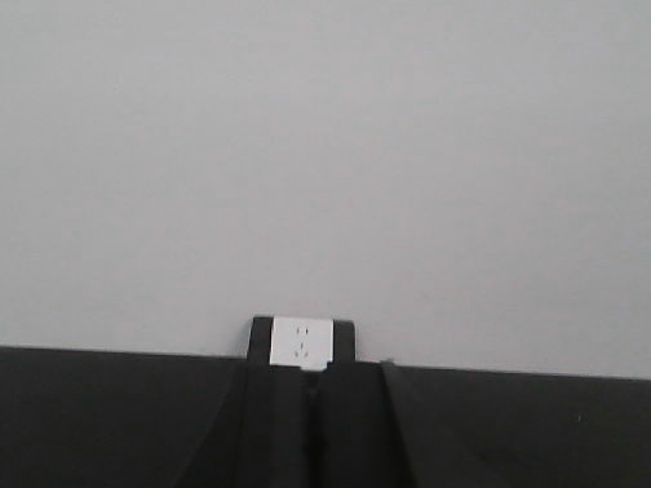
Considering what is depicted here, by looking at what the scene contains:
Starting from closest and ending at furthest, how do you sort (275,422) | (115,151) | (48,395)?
(275,422) → (48,395) → (115,151)

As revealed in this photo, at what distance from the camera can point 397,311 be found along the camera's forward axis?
0.926 metres

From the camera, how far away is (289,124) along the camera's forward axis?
0.862m

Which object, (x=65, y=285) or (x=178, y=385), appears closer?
(x=178, y=385)

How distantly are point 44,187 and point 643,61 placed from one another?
0.823 meters

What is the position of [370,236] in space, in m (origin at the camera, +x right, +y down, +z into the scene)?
(0.064, -0.010, 0.899)

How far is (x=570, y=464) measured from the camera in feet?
2.374

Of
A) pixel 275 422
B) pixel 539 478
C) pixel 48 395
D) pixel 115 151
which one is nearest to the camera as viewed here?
pixel 275 422

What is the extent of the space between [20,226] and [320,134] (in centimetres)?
44.4

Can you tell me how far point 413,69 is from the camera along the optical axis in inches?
33.34

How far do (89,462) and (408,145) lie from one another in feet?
1.811

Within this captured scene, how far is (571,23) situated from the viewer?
836mm

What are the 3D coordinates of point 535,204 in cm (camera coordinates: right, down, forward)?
(29.0, -5.5, 88.8)

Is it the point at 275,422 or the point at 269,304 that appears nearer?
the point at 275,422

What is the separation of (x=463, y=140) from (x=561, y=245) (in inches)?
8.08

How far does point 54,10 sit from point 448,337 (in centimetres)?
70.1

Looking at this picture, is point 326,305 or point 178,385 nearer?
point 178,385

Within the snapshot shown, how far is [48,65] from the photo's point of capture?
2.762 ft

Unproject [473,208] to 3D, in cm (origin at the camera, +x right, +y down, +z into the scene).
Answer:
(20.6, -4.9, 88.9)

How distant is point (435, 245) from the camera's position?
90.2 centimetres

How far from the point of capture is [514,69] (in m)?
0.847

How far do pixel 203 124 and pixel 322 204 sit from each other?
19.6 cm

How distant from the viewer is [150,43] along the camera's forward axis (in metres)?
0.837
